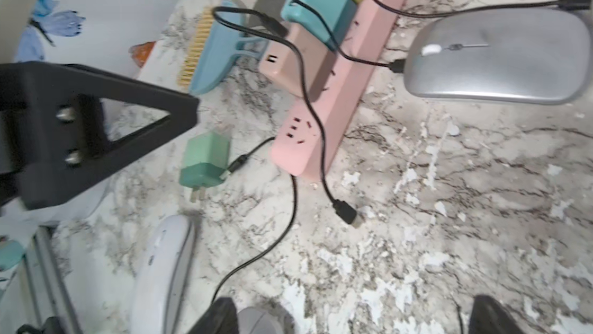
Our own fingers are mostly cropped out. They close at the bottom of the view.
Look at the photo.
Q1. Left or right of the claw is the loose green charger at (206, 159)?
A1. left

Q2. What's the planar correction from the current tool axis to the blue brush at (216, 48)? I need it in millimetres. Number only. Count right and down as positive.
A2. [-159, 38]

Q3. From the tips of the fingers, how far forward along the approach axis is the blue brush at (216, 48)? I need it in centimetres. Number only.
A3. 36.6

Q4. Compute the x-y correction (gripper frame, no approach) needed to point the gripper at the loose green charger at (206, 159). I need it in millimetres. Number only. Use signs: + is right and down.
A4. [-132, 97]

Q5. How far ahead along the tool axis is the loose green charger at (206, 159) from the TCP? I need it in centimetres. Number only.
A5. 22.2

